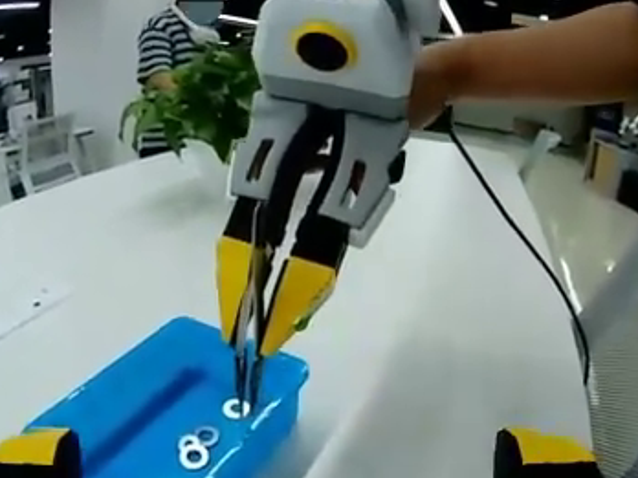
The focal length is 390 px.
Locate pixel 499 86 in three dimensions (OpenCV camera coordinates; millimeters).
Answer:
(128, -108, 238)

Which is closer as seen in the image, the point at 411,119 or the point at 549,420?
the point at 411,119

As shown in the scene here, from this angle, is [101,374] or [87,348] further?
[87,348]

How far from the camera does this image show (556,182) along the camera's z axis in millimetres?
4337

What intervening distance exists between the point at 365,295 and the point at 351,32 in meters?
0.339

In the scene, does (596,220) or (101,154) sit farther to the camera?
(596,220)

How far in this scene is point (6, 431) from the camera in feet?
0.675

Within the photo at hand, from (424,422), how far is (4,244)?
71.8 centimetres

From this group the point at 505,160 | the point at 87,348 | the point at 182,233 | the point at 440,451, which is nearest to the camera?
the point at 440,451

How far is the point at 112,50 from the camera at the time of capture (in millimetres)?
2526

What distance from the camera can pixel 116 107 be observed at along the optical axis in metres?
2.644

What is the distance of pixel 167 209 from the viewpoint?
705 millimetres

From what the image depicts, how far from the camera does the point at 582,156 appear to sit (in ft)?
15.887

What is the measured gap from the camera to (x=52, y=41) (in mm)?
2582

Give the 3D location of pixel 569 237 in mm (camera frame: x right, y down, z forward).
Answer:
(2189, -48, 2878)

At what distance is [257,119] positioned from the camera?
19.8 cm

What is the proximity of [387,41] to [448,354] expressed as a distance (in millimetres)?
291

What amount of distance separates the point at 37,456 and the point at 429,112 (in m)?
0.248

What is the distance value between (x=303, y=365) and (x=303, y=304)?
0.103 meters

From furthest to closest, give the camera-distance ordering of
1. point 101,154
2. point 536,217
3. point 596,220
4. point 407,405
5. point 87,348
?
point 596,220 > point 101,154 > point 536,217 > point 87,348 > point 407,405

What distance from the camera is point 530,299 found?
44.0 cm

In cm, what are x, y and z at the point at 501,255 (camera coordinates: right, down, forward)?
(28.6, 2.2, 56.0)

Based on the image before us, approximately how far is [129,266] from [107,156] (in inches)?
107.47
